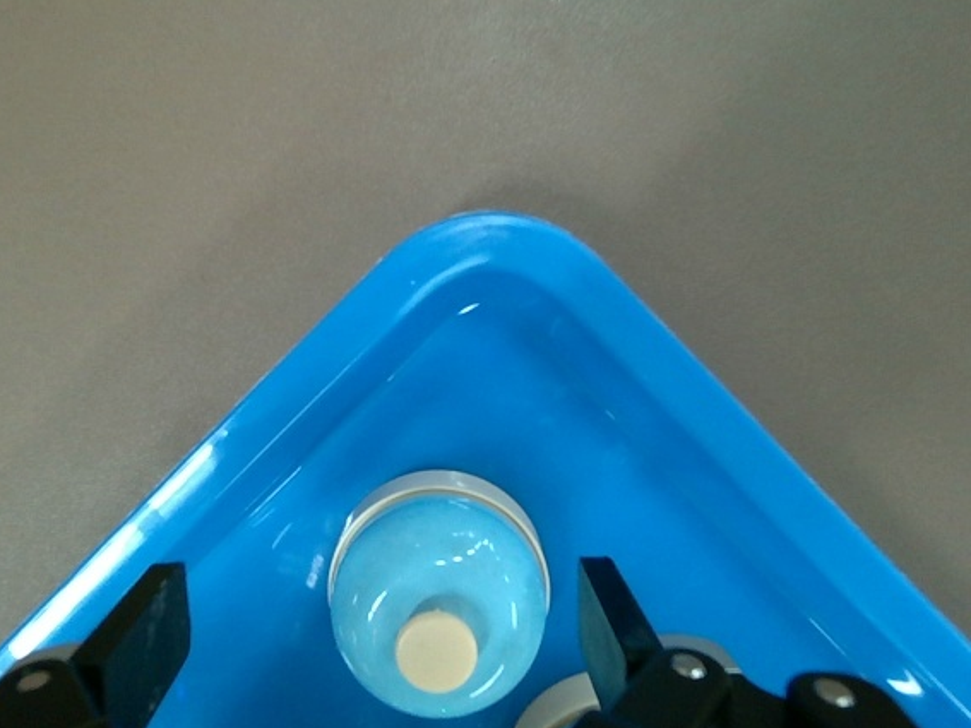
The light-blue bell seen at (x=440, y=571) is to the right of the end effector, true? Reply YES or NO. YES.
